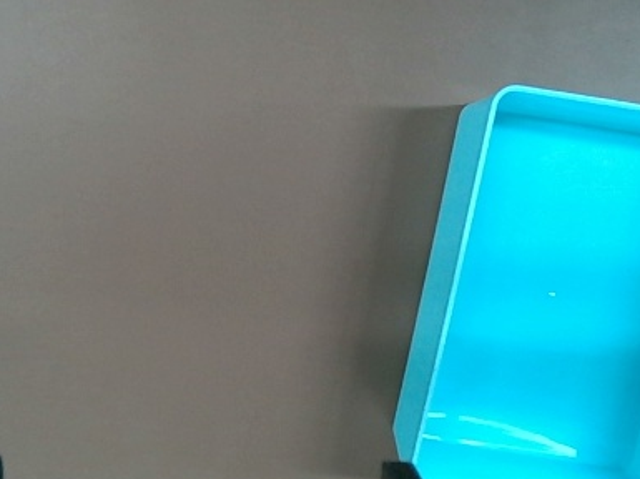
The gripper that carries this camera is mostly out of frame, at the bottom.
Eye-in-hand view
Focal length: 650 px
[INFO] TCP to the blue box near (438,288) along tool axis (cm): 33.4
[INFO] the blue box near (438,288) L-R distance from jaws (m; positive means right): +0.168
